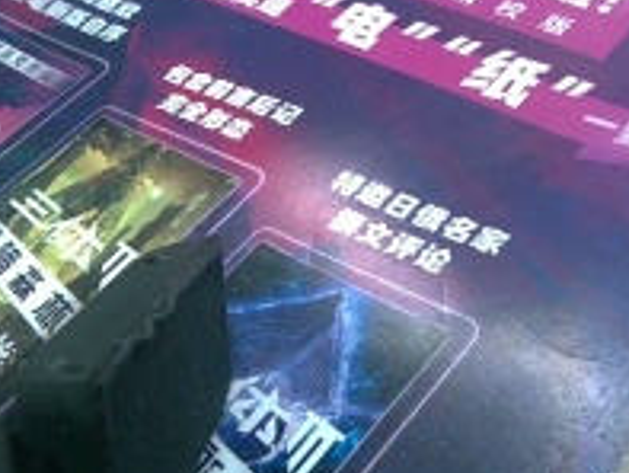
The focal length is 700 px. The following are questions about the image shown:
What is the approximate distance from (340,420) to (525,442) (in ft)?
0.085

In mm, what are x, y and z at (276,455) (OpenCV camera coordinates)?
(-5, 30, 98)

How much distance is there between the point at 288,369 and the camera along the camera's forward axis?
0.343ft

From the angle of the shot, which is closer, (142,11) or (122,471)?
(122,471)

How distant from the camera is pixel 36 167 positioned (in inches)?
5.42

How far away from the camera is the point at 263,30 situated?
0.143m

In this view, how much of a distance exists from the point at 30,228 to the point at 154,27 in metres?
0.050

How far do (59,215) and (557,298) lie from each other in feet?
0.286

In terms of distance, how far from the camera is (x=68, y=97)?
0.146m

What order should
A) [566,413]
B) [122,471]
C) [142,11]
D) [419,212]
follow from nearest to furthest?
[122,471] → [566,413] → [419,212] → [142,11]

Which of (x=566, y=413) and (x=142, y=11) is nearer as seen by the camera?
(x=566, y=413)

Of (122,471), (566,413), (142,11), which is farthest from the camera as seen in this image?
(142,11)

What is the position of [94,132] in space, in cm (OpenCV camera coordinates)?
(-4.1, -2.0, 13.9)

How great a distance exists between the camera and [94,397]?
2.48 inches

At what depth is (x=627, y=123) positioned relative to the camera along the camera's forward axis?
0.110 meters

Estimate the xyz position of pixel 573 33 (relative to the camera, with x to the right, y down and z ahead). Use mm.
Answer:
(48, -38, 123)

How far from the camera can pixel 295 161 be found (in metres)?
0.124

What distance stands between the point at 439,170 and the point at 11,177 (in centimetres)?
8.0

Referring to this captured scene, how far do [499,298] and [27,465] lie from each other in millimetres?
65

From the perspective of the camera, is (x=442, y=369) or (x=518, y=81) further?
(x=518, y=81)

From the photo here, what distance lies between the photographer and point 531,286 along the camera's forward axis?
0.330ft

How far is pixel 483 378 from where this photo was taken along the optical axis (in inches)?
3.76

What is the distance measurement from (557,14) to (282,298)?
0.074 meters
